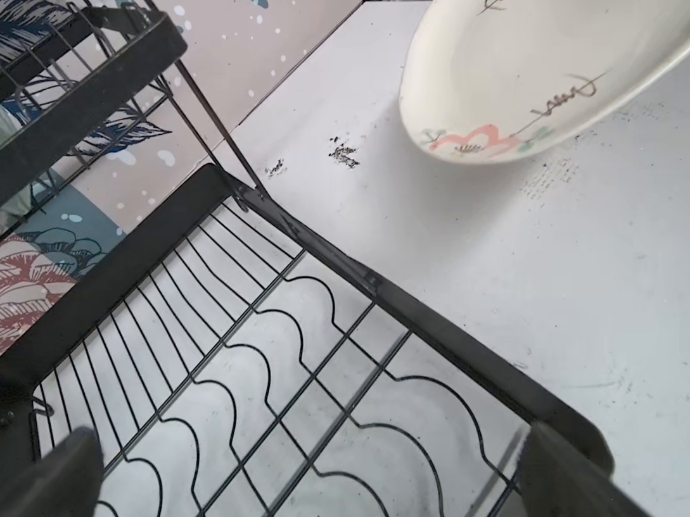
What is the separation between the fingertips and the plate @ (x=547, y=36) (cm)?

Something like 24.1 centimeters.

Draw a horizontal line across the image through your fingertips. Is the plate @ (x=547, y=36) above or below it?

The plate @ (x=547, y=36) appears above the fingertips in the image.

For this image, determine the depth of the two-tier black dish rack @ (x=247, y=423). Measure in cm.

Close to 30.2 centimeters.

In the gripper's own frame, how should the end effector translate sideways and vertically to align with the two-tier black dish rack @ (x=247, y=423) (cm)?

You'd move 3.9 centimeters to the left and 18.0 centimeters down.

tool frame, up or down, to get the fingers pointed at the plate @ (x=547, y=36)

In gripper coordinates, pointing straight at the plate @ (x=547, y=36) requires the gripper to move up.

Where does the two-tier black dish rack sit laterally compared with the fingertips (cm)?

Looks like 3.9 centimeters to the left.

